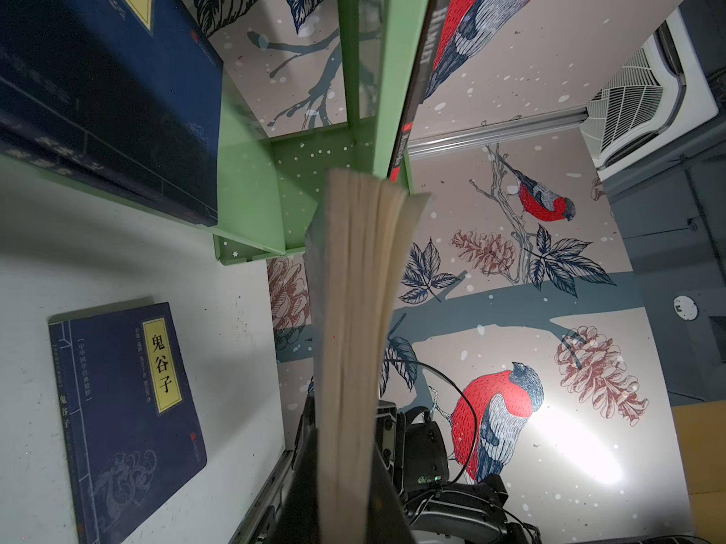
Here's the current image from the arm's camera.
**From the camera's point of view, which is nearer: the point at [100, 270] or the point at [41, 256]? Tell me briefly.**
The point at [41, 256], by the look of it.

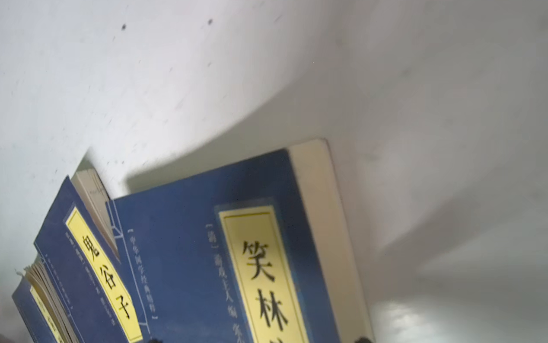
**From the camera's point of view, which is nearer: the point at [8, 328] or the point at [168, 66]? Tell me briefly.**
The point at [168, 66], by the look of it.

